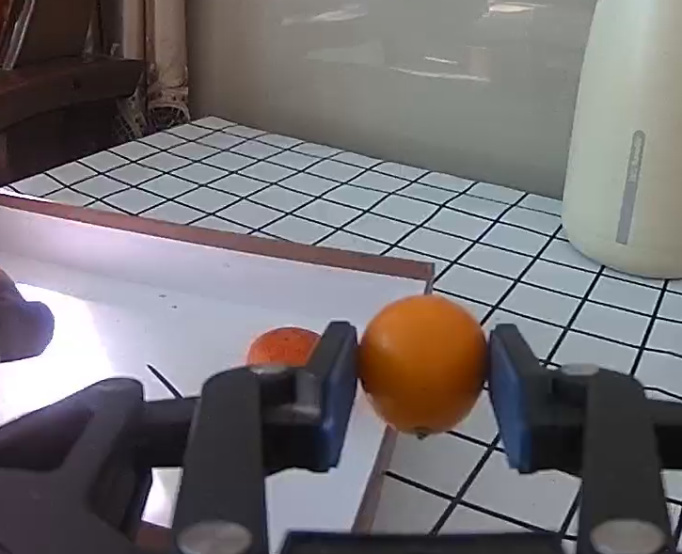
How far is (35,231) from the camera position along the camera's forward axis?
448 mm

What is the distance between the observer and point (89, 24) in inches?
28.95

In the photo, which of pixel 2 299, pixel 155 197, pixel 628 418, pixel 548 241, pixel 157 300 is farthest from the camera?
pixel 155 197

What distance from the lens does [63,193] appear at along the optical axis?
0.573 meters

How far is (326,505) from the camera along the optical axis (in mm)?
286

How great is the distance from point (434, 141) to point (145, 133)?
37.0 cm

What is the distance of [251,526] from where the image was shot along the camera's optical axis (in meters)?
0.065

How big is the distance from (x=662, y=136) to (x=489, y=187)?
209 mm

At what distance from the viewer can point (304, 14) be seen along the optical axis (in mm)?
700

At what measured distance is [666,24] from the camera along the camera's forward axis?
0.389 m

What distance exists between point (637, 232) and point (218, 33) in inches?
21.36

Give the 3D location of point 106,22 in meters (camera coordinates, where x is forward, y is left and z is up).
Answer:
(0.774, 0.290, 0.295)

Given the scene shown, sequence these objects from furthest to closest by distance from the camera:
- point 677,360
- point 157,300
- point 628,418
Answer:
point 157,300 > point 677,360 > point 628,418

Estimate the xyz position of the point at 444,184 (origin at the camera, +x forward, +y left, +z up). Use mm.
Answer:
(612, -91, 81)

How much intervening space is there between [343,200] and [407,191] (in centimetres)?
5.9

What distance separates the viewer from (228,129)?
739mm

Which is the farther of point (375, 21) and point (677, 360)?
point (375, 21)

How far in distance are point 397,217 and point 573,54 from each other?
21.2cm

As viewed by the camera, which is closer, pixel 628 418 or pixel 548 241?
pixel 628 418

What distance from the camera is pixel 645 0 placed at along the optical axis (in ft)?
1.290

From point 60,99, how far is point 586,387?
0.687m

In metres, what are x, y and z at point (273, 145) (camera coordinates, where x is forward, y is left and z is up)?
(0.701, 0.070, 0.132)

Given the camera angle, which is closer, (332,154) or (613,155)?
(613,155)
